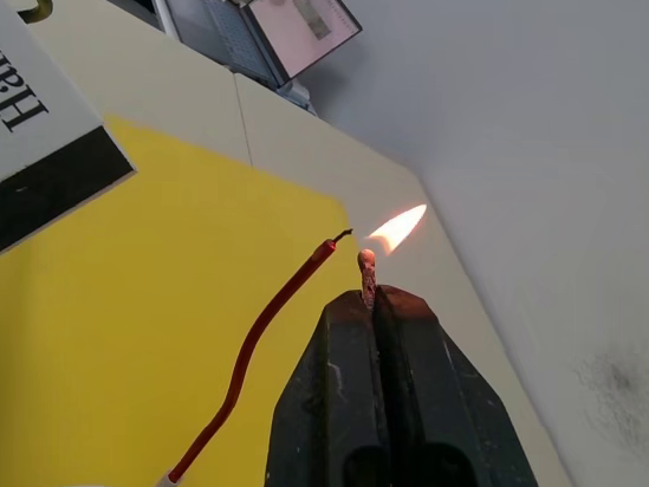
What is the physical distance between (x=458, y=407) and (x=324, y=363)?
0.02 meters

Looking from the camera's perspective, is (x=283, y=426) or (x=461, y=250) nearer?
(x=283, y=426)

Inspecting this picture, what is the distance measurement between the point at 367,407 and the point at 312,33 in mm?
1139

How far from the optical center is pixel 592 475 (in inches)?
20.61

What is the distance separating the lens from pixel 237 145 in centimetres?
49.5

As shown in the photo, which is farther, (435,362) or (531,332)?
(531,332)

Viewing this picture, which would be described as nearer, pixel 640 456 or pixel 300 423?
pixel 300 423

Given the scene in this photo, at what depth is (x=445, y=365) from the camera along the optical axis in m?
0.07

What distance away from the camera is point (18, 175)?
108 millimetres

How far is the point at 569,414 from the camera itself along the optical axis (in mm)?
560

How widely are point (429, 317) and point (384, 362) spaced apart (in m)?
0.01

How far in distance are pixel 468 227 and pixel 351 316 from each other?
70.3 cm

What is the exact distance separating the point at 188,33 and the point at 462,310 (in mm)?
746

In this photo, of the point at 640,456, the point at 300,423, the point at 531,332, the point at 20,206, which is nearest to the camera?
the point at 300,423

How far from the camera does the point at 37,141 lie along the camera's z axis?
11.0cm

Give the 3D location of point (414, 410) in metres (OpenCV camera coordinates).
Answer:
(0.012, 0.023, 0.062)

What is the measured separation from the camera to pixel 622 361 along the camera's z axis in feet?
1.76

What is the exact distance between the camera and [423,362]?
7.0 cm

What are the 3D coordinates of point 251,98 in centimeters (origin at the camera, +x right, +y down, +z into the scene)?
(-9.3, -18.4, 59.1)

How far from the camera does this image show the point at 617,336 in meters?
0.55

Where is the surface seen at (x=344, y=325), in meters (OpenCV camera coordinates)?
(0.003, 0.014, 0.079)

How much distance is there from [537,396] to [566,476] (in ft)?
0.32

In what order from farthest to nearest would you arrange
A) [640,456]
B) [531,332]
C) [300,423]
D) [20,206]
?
1. [531,332]
2. [640,456]
3. [20,206]
4. [300,423]
